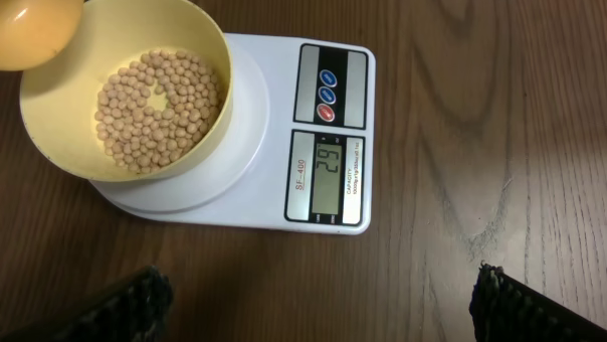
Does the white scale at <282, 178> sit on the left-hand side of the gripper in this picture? yep
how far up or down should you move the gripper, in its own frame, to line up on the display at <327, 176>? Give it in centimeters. down 3.6 centimeters
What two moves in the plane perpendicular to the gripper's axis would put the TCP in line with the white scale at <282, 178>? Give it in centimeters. left 2.9 centimeters; down 3.5 centimeters
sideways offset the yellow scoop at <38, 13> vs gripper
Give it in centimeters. left 13.8 centimeters
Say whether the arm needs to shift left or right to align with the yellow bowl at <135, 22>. left
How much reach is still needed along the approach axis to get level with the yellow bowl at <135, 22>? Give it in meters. 0.165 meters
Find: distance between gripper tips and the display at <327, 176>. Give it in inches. 5.8 inches
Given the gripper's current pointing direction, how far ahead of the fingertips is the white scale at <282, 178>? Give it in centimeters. 14.0 centimeters
